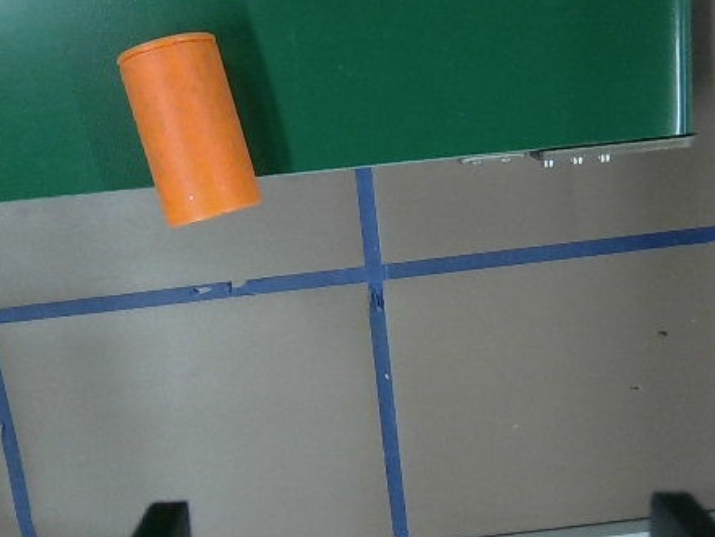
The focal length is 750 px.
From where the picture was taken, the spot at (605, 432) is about 49.0 cm away.
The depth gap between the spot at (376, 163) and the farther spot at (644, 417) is 11.5 cm.
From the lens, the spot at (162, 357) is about 47.6 cm away.
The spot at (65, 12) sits 35.9 cm from the camera.
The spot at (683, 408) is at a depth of 48.6 cm.
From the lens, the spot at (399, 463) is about 49.6 cm away.
